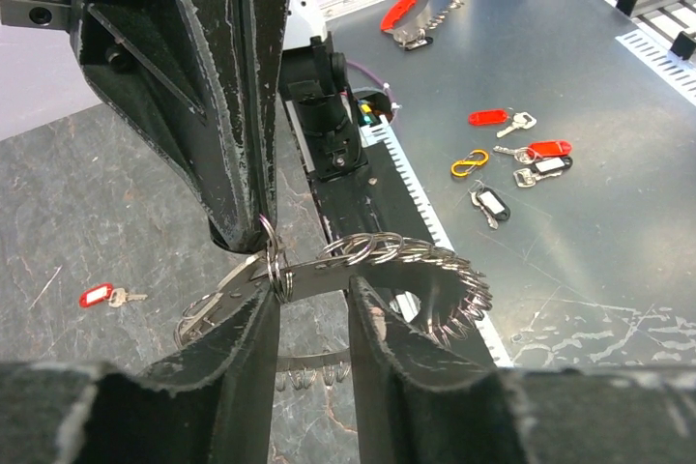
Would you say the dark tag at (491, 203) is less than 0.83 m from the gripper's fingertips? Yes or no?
Yes
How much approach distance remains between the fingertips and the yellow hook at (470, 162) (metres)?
0.312
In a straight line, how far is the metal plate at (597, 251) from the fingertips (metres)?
0.404
